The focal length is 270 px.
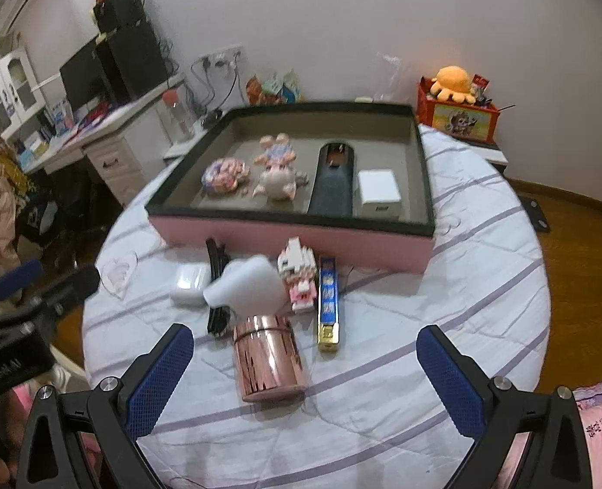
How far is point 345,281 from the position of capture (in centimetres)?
22.5

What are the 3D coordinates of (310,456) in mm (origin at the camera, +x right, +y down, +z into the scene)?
(6, 141, 137)

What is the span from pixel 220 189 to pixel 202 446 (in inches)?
10.87

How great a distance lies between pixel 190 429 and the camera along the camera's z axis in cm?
15.6

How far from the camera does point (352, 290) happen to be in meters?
0.218

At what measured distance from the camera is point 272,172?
0.274 metres

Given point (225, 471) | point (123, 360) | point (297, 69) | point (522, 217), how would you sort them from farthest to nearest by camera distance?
point (297, 69) > point (522, 217) > point (123, 360) > point (225, 471)

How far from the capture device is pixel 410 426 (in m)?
0.139

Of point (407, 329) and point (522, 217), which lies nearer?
point (407, 329)

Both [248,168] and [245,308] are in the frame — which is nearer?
[245,308]

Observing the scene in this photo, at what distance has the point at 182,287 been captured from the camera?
228 millimetres

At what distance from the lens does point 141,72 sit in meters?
0.861

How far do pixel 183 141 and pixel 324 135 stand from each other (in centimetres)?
99.6

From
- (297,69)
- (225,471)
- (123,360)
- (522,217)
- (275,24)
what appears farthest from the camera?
(297,69)

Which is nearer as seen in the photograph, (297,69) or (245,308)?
(245,308)

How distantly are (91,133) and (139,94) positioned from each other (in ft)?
0.898

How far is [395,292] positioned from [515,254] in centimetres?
14.2

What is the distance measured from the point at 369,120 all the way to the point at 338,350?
1.012 ft

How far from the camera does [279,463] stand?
13.6cm

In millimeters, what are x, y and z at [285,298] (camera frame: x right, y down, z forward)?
(-12, 42, 205)

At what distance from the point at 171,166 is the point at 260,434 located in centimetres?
42.6

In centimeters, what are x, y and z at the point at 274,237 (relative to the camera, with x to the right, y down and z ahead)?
(-2.3, -0.6, 22.9)

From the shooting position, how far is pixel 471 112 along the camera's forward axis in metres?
0.786
